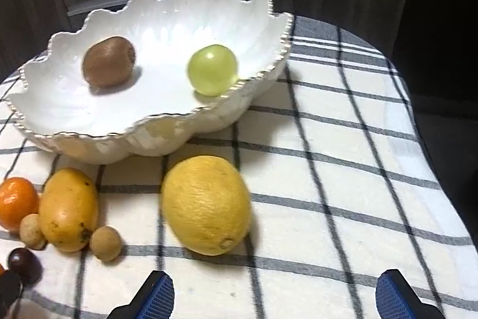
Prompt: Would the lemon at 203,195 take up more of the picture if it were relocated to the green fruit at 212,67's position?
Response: no

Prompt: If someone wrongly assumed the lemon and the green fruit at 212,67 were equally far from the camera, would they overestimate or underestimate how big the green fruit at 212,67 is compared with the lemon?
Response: underestimate

